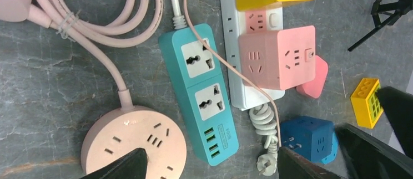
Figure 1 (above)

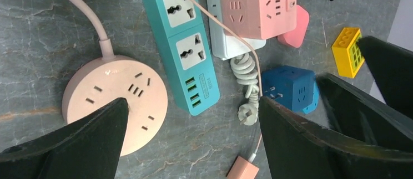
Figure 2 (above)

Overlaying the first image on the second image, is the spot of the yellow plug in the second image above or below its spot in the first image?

above

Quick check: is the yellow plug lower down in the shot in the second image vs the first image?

no

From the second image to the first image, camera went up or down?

up

